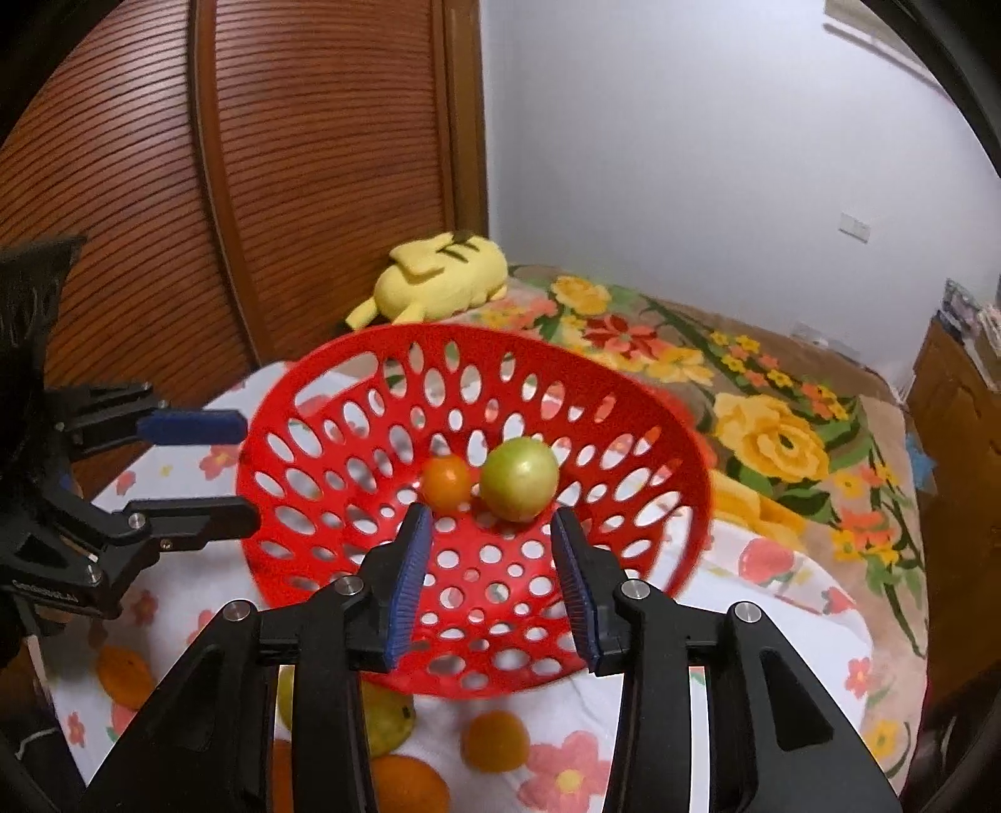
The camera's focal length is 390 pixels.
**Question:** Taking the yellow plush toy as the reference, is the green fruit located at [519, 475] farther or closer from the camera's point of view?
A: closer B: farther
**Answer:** A

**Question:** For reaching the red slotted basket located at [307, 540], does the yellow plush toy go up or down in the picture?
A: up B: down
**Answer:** B

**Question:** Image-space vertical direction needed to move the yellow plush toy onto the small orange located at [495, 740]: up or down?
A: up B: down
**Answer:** B

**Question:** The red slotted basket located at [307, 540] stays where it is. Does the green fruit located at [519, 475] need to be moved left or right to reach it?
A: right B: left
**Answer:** B

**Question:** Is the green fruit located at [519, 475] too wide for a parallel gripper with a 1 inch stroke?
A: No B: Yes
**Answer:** B

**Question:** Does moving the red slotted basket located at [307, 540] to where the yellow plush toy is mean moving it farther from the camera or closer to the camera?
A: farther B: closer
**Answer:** A

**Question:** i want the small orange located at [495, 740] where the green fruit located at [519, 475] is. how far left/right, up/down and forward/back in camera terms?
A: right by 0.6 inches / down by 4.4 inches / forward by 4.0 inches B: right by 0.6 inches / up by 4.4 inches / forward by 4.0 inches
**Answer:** B

